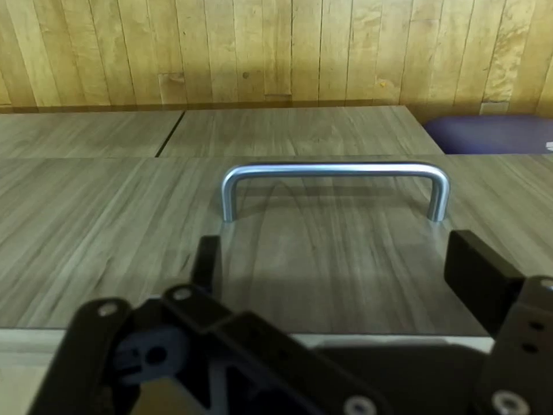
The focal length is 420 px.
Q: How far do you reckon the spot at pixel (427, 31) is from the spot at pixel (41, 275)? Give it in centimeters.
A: 86.3 cm
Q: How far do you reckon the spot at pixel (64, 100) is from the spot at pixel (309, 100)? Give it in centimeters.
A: 54.7 cm
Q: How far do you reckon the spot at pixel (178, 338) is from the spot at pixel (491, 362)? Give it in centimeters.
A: 7.0 cm
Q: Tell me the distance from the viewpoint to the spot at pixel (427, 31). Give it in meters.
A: 0.844 m
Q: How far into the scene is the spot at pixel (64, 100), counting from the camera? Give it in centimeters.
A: 92.1 cm
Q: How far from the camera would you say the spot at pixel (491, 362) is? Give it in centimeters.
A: 8.1 cm
